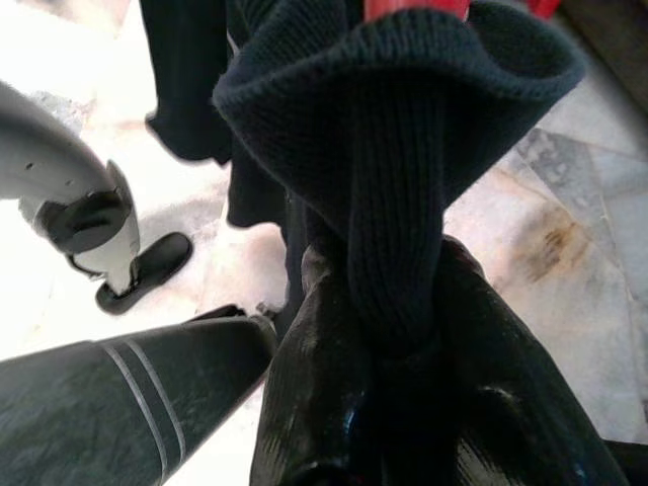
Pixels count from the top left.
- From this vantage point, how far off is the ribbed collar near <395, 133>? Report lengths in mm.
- About 54 millimeters.
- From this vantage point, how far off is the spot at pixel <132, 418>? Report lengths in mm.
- About 175 millimeters.
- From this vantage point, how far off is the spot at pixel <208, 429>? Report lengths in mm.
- About 217 millimeters.
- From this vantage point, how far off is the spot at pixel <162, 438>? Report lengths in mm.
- About 184 millimeters.
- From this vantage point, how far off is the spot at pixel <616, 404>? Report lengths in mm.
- About 697 millimeters.
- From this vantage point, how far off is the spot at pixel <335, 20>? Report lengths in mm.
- About 61 millimeters.
